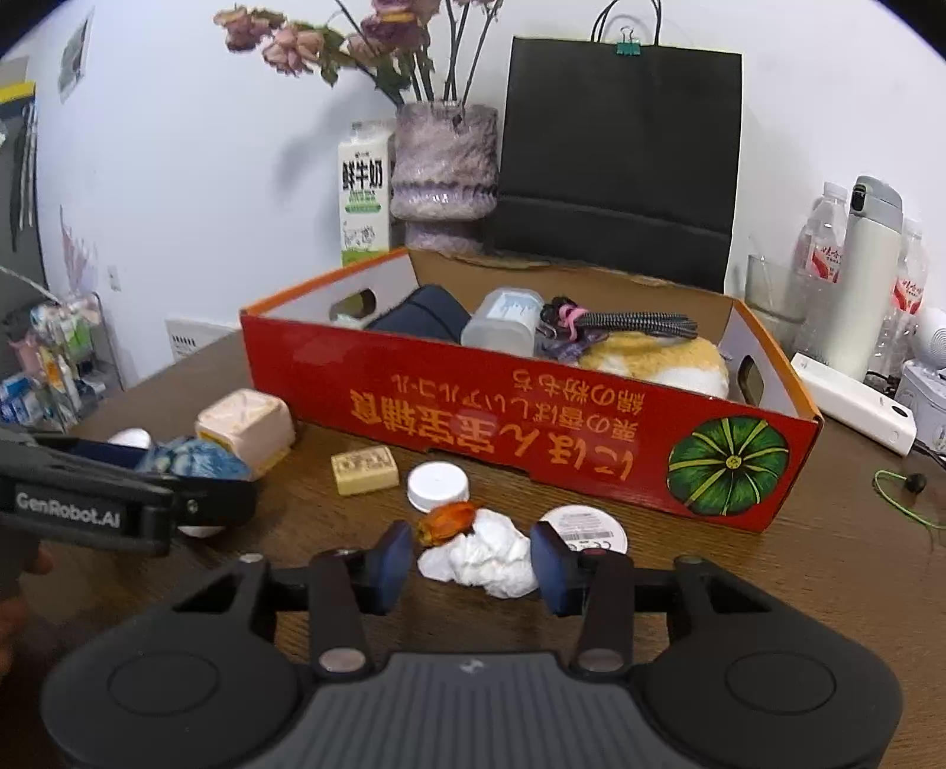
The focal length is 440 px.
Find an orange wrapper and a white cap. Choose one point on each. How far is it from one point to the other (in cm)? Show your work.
Orange wrapper: at (441, 524), depth: about 18.4 cm
White cap: at (435, 484), depth: about 20.9 cm
Offset across the image: about 1.5 cm
Depth offset = 20.9 - 18.4 = 2.5 cm
Total distance = sqrt(offset across the image^2 + depth offset^2) = sqrt(1.5^2 + 2.5^2) = 2.9 cm
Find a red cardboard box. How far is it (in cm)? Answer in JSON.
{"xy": [668, 449], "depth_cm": 18.5}
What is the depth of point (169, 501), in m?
0.11
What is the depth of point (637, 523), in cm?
20.0
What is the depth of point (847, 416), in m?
0.28
